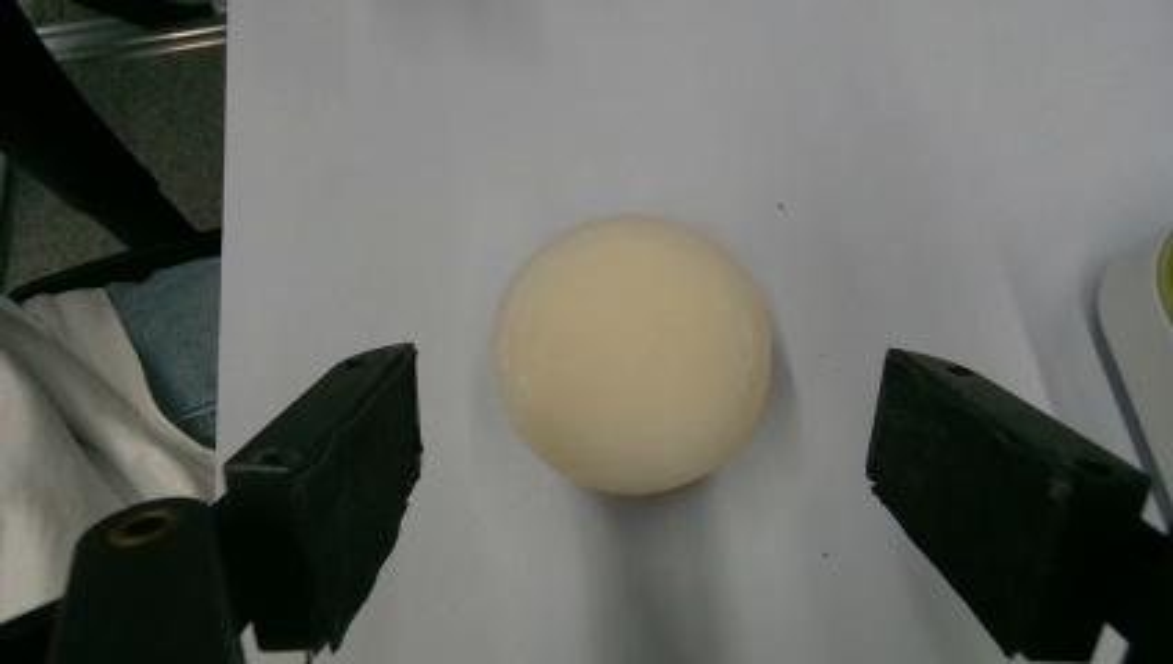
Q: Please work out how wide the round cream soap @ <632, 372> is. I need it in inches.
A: 2.4
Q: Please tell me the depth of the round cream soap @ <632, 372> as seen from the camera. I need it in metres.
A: 0.129
